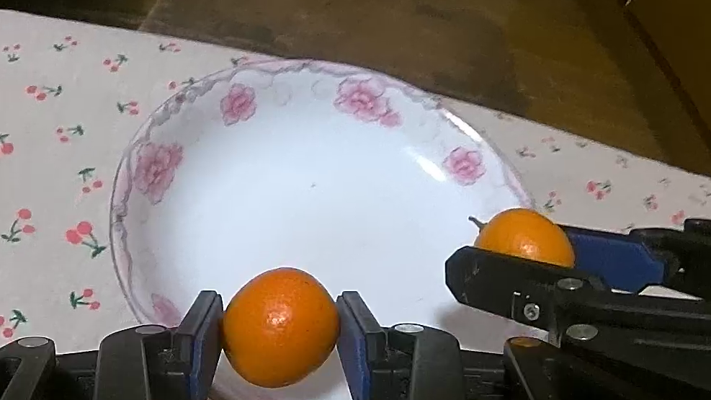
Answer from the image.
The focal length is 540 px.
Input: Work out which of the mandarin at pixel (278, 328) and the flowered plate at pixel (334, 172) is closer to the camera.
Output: mandarin
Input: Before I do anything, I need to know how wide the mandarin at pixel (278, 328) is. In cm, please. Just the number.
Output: 3.3
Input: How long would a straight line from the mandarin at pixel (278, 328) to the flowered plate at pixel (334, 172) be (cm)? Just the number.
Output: 12.9
